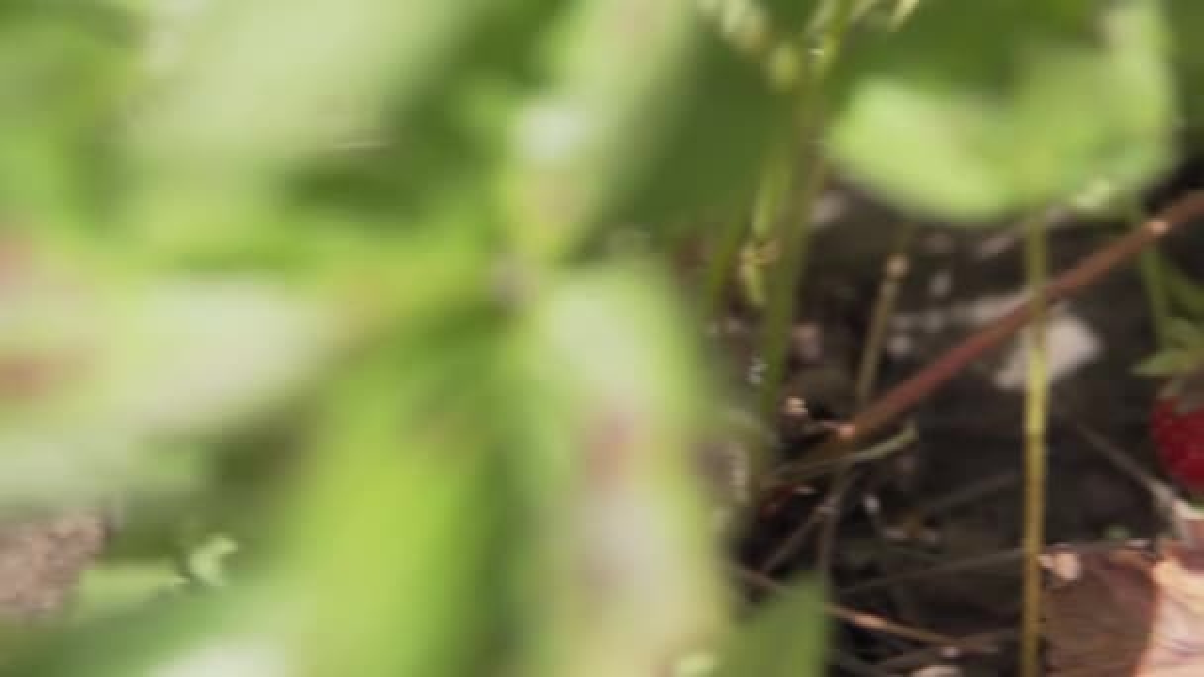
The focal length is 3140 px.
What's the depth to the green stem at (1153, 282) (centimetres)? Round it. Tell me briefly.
The camera sees the green stem at (1153, 282) at a depth of 64 cm.
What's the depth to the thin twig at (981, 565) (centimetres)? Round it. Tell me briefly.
The camera sees the thin twig at (981, 565) at a depth of 64 cm.
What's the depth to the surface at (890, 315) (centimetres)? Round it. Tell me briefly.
The camera sees the surface at (890, 315) at a depth of 67 cm.
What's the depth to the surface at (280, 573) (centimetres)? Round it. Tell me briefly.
The camera sees the surface at (280, 573) at a depth of 42 cm.
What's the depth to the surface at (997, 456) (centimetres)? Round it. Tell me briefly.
The camera sees the surface at (997, 456) at a depth of 66 cm.
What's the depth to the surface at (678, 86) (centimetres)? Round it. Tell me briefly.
The camera sees the surface at (678, 86) at a depth of 41 cm.
